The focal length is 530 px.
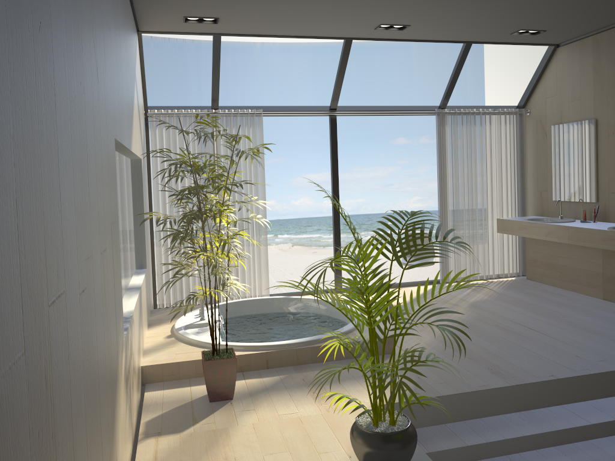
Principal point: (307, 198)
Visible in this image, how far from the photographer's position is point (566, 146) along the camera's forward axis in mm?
5952

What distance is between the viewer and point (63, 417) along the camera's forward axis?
119 cm

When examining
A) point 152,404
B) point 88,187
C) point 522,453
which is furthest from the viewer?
point 152,404

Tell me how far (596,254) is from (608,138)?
3.89 feet

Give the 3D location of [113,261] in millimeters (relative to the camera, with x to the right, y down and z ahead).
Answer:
(-828, 269, 2273)

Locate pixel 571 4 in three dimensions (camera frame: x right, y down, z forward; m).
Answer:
(2.28, -1.68, 4.59)

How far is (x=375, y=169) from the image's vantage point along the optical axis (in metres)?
16.6

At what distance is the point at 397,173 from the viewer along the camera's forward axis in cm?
1662

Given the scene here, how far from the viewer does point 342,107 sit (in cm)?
613

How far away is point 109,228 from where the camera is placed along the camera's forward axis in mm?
2158

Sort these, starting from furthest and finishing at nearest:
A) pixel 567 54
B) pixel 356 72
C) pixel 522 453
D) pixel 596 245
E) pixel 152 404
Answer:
1. pixel 356 72
2. pixel 567 54
3. pixel 596 245
4. pixel 152 404
5. pixel 522 453

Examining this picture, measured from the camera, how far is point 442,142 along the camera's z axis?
635 cm

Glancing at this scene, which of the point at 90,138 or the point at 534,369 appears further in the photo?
the point at 534,369

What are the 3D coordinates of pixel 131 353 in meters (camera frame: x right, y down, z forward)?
(-0.96, 0.85, 2.91)

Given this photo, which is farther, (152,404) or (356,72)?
(356,72)

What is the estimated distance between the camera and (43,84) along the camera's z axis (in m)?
1.14

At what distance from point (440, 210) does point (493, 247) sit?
0.84 m

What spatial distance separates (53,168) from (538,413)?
3216mm

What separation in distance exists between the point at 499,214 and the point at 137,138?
4.43m

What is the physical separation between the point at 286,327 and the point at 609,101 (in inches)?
154

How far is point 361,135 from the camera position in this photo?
1658 centimetres

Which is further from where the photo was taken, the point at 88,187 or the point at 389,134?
the point at 389,134

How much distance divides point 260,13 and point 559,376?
357 centimetres
